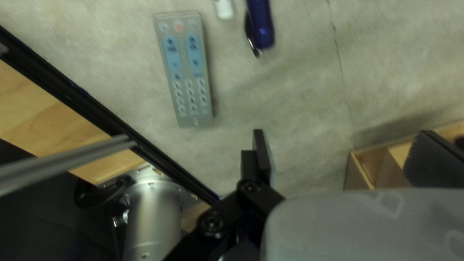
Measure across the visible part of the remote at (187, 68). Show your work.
Real size ≈ 4.9 cm
Endpoints: (165, 72), (207, 66)
Size in the image = √((207 − 165)² + (72 − 66)²) = 42 px
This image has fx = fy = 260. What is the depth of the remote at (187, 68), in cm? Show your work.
Depth = focal length × real size / size in the image = 260 × 4.9 / 42 = 30.3 cm
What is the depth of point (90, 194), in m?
0.482
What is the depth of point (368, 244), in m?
0.065
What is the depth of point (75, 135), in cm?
38.0
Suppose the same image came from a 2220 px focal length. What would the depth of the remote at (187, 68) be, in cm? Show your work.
Depth = focal length × real size / size in the image = 2220 × 4.9 / 42 = 259.0 cm
